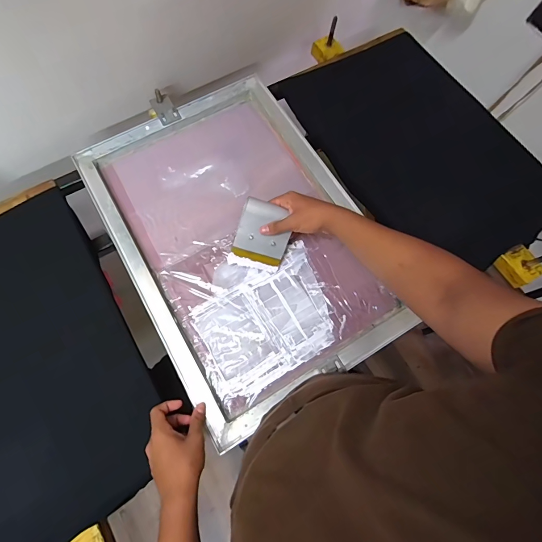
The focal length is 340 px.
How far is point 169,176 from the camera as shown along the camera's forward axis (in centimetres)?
73.4

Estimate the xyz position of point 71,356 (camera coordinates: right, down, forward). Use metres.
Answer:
(-0.371, 0.159, 0.629)

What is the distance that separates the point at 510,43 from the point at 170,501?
152.3cm

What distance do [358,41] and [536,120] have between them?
61.6cm

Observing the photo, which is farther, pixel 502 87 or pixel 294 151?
pixel 502 87

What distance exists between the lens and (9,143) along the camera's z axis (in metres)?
0.865

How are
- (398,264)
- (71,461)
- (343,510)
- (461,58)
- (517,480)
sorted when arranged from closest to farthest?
(517,480), (343,510), (398,264), (71,461), (461,58)

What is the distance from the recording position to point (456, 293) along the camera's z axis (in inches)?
16.65

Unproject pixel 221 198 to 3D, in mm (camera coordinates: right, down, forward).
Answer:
(-108, -157, 726)

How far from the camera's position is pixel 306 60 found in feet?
3.419

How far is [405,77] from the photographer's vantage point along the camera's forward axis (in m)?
0.894

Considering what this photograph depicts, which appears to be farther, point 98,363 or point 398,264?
point 98,363

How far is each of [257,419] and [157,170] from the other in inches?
21.27

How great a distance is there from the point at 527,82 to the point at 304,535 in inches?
52.56

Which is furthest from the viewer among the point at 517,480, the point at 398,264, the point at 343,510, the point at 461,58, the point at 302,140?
the point at 461,58

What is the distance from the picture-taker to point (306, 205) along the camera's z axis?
609 mm

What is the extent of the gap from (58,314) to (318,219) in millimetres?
507

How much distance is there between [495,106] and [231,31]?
93.2cm

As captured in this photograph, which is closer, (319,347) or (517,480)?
(517,480)

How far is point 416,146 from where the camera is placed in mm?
974

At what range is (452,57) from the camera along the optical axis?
115.4 cm

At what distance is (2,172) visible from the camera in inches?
34.76

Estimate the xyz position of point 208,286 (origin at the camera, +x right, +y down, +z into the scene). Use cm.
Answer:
(-12.4, 2.9, 67.1)
